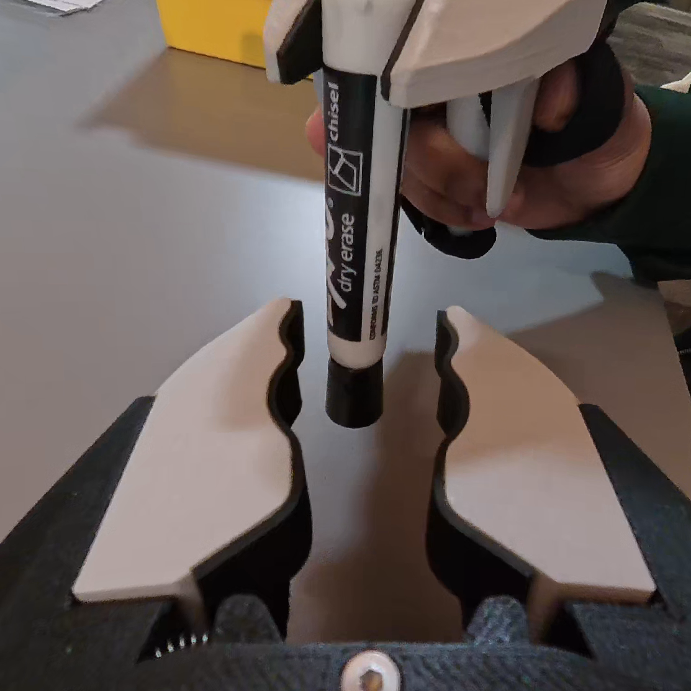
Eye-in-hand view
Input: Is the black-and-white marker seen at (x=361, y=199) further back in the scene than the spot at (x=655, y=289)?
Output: no
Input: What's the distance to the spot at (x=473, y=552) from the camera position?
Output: approx. 6.8 cm
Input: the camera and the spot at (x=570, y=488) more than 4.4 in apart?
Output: no
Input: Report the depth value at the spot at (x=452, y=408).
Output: approx. 10.2 cm
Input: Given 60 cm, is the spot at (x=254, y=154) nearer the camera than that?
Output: yes
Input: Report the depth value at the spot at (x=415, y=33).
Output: approx. 8.2 cm
